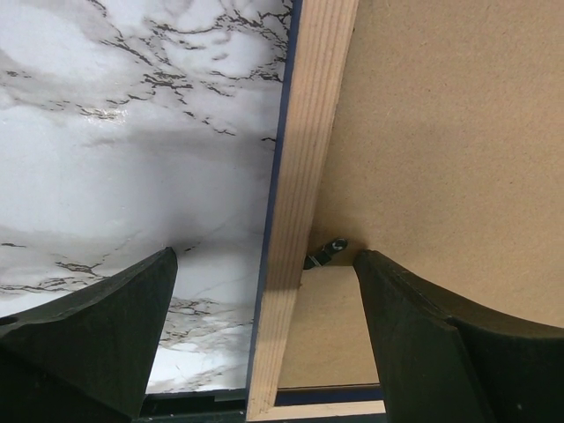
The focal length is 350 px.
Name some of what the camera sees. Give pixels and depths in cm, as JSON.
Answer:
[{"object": "small metal turn clip", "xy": [326, 251], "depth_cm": 15.2}]

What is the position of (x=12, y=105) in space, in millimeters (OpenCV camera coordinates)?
(-88, -36, 111)

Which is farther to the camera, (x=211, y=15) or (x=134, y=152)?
(x=134, y=152)

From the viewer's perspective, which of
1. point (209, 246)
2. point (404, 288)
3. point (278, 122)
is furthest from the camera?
point (209, 246)

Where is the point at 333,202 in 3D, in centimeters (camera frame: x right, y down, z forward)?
(2.0, -0.5, 14.0)

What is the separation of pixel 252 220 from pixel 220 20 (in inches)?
2.95

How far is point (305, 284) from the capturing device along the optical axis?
162 millimetres

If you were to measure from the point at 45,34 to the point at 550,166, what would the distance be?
0.624 feet

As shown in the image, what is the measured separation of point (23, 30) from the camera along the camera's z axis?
100 mm

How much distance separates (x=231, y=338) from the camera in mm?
187

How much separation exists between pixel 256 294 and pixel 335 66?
11.2 cm

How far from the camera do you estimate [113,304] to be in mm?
92

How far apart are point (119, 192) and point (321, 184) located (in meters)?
0.078

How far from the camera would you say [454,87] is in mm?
121

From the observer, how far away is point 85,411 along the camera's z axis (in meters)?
0.080

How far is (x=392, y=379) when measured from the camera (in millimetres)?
107

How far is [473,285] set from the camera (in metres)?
0.174

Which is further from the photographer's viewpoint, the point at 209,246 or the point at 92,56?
the point at 209,246
